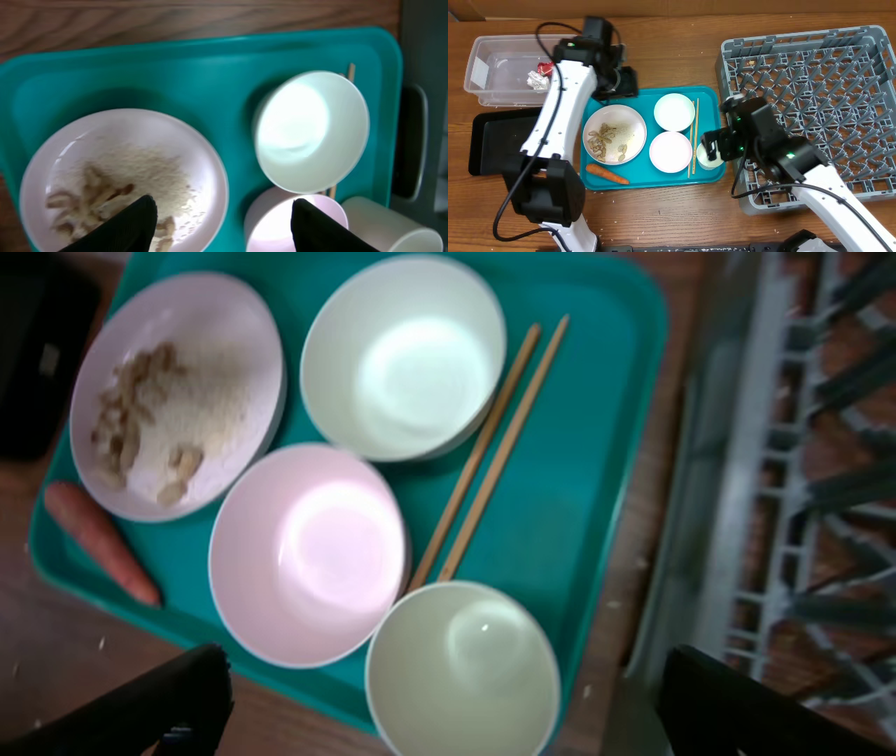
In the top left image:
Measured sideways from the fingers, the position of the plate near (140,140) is 8.0 cm left.
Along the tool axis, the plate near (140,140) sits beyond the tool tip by 11.8 cm.
